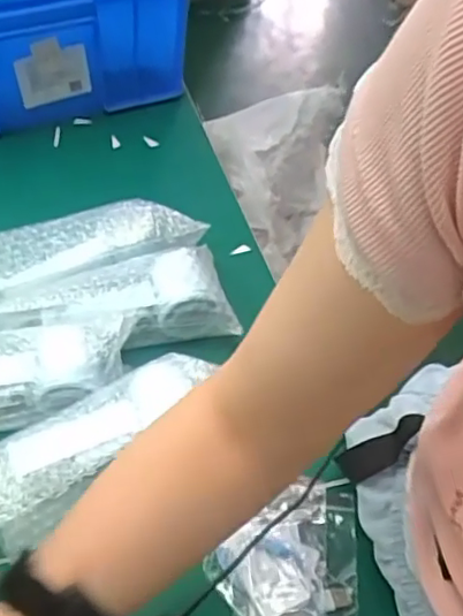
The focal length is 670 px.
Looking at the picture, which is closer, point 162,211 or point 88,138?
point 162,211

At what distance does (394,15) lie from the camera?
263.1 centimetres

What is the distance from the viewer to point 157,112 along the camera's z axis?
81.9cm

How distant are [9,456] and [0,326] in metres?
0.109

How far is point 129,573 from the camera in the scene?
317mm

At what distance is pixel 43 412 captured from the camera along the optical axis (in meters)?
0.508

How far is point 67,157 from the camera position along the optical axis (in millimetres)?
766

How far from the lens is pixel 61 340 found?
509 millimetres

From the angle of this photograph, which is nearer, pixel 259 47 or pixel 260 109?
pixel 260 109

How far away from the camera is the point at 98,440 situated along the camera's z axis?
0.494m

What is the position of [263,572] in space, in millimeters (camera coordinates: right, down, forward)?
(21, 181, 456)

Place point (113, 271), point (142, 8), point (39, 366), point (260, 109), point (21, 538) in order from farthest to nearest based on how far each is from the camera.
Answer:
point (260, 109) → point (142, 8) → point (113, 271) → point (39, 366) → point (21, 538)

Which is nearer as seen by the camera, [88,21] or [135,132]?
[88,21]

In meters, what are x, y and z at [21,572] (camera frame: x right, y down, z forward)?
(-0.100, 0.127, 0.305)

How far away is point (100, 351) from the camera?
19.88 inches

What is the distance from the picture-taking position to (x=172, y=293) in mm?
563

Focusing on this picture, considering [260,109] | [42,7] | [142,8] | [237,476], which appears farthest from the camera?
[260,109]

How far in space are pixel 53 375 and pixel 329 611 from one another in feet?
0.854

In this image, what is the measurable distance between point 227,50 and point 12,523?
7.685 feet

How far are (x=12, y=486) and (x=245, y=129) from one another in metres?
0.955

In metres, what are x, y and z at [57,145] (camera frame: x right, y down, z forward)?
(-0.201, -0.186, 0.762)

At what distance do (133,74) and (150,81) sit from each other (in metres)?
0.025

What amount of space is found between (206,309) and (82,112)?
0.348 m
